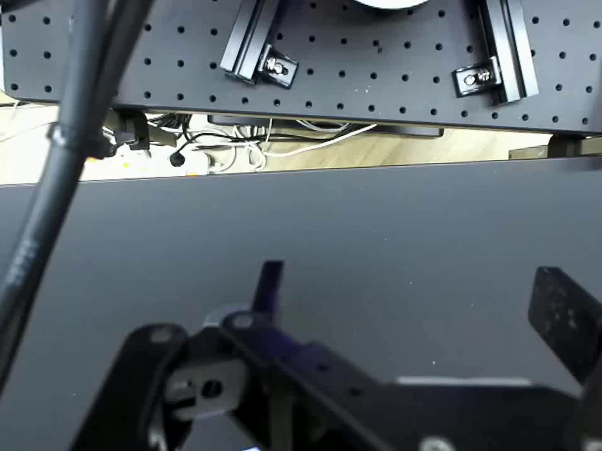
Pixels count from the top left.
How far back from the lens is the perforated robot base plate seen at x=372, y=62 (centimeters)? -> 43.2 cm.
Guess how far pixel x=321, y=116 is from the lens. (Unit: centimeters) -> The depth is 43.8 cm.
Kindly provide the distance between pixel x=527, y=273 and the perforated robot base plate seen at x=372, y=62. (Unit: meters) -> Around 0.267 m, point to point.
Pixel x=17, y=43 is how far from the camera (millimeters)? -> 436 mm from the camera.
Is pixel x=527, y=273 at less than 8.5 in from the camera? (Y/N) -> N.
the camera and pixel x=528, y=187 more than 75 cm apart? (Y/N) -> N.
